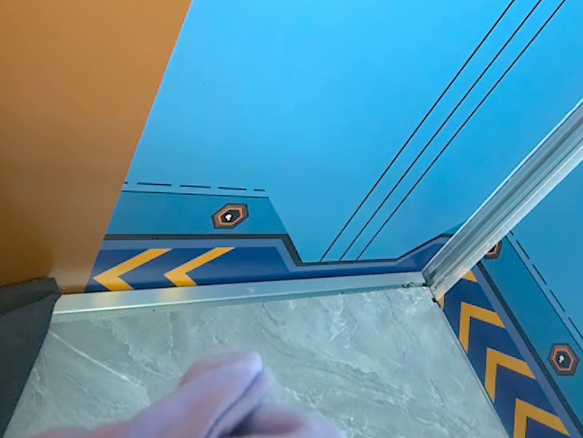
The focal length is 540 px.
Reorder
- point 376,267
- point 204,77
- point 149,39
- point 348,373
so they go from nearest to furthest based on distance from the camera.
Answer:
point 149,39 < point 204,77 < point 348,373 < point 376,267

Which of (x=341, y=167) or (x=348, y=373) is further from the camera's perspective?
(x=348, y=373)

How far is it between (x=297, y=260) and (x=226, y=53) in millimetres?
373

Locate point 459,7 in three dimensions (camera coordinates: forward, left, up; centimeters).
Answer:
(51.5, -16.9, 19.9)

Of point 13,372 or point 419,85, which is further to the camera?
point 419,85

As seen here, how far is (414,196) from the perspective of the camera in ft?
2.486

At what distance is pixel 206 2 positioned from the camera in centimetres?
41.6

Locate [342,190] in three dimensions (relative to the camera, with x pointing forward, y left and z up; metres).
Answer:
(0.685, -0.067, 0.035)

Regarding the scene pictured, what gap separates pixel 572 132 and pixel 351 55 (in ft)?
1.376

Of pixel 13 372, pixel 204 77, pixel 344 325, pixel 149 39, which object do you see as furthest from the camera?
pixel 344 325

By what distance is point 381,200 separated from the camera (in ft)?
2.416

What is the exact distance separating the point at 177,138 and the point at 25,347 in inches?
9.31

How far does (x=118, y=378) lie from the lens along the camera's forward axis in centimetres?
58.2

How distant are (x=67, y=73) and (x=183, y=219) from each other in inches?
8.83

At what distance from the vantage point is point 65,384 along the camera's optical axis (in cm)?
55.6

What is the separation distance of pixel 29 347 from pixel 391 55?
1.459ft

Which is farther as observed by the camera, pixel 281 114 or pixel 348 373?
pixel 348 373

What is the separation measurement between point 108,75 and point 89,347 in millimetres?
284

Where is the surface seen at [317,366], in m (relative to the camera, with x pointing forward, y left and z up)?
(0.704, -0.036, -0.175)

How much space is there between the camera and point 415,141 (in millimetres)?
661

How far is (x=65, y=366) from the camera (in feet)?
1.856

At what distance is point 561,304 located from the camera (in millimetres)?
783

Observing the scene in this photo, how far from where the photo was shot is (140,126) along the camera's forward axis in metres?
0.488
